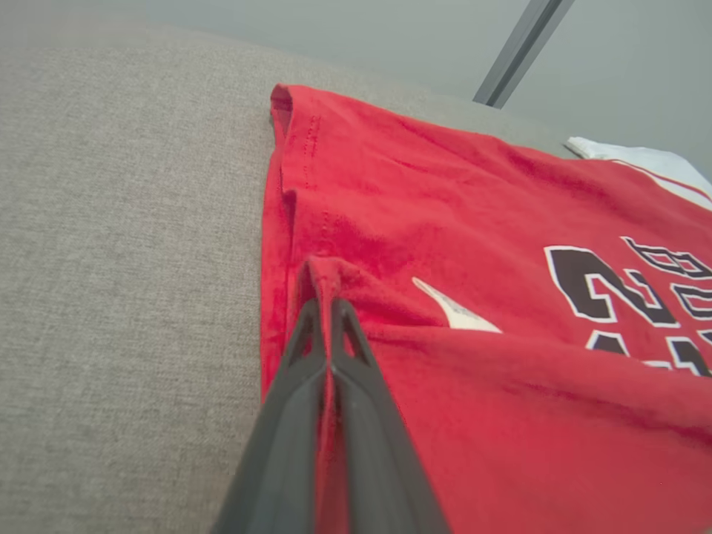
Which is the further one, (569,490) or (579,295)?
(579,295)

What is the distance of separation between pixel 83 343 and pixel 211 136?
0.13 metres

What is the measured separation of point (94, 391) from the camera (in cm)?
10.5

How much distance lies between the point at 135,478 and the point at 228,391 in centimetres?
3.5

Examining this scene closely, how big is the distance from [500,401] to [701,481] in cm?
9.6

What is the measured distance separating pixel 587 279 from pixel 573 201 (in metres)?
0.07

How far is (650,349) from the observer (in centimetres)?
18.0

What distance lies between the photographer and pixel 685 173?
32.6 centimetres

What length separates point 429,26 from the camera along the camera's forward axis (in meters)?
0.55

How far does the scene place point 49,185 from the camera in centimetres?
14.4

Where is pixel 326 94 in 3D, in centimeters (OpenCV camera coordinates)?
(-1.7, -9.9, 21.0)

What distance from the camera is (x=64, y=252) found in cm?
12.9

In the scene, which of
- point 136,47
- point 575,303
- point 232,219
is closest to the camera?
point 232,219

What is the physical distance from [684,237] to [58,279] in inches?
14.62

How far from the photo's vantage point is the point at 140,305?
0.410ft

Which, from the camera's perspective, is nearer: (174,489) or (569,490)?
(174,489)

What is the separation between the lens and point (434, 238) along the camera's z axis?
17.4cm

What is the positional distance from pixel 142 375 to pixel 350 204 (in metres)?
0.11

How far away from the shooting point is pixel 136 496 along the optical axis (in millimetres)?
94

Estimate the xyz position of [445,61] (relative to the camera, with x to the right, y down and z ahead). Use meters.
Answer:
(0.143, -0.328, 0.593)

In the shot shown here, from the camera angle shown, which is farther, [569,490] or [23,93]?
[23,93]

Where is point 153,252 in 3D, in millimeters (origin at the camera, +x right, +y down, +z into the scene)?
(-81, -6, 139)

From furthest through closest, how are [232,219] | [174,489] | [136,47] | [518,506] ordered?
[136,47], [232,219], [518,506], [174,489]
